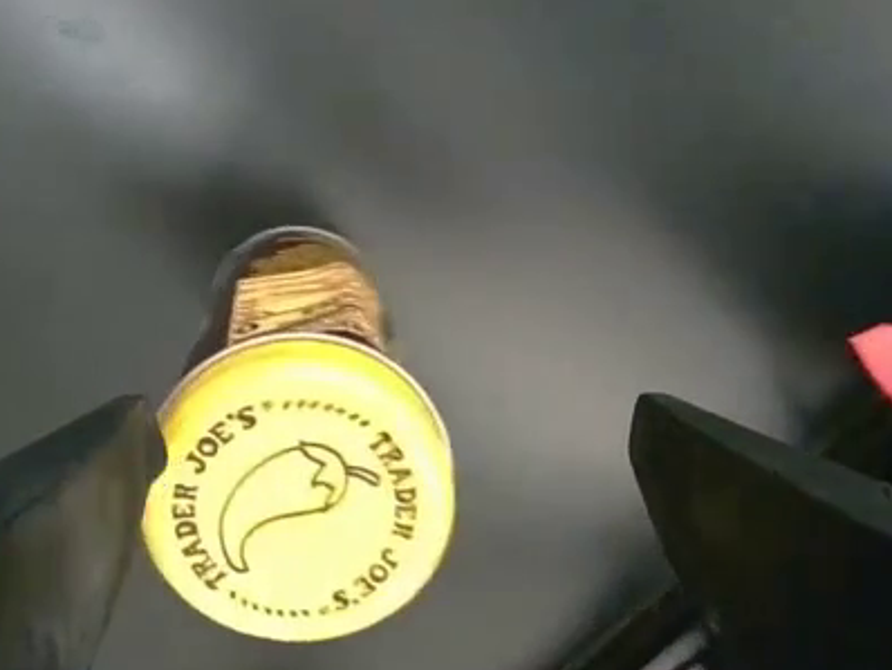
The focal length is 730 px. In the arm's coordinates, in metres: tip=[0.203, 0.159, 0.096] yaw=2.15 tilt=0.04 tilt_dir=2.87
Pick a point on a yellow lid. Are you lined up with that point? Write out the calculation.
Yellow lid: at (294, 498)
Going straight down, the gripper lands at: (408, 433)
Error right in the picture ~ -0.017 m
Error up in the picture ~ -0.007 m
Picture right, in the arm's axes = (cos(yaw), sin(yaw)) = (cos(2.15), sin(2.15)) = (-0.547, 0.837)
Picture up, in the arm's axes = (-sin(yaw), cos(yaw)) = (-0.837, -0.547)
Move = error right * picture right + error up * picture up = -0.017 * (-0.547, 0.837) + (-0.007) * (-0.837, -0.547) = (0.015, -0.010) m
Goal = tip + move = (0.203, 0.159) + (0.015, -0.010) = (0.218, 0.149) m
Length of the move = sqrt(0.015**2 + (-0.010)**2) = 0.018 m
Lined up (within 0.02 m)? 0.018 < 0.02, so yes
